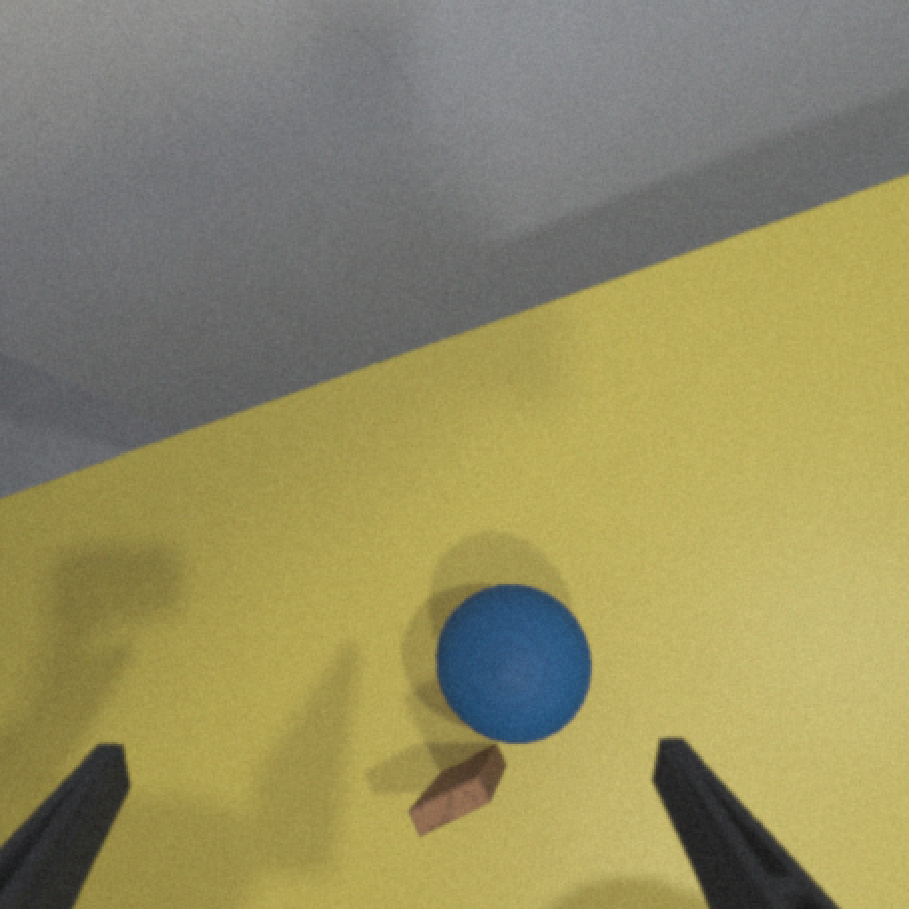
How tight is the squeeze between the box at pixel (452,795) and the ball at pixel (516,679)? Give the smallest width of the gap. 0.7 centimeters.
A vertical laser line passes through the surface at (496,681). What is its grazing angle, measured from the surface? 79 deg.
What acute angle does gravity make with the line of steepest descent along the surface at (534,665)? 70 deg.
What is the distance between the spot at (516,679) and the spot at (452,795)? 4.2 centimeters.
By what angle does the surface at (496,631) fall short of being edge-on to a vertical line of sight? 65 deg.
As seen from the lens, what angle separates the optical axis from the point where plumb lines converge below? 17 deg.
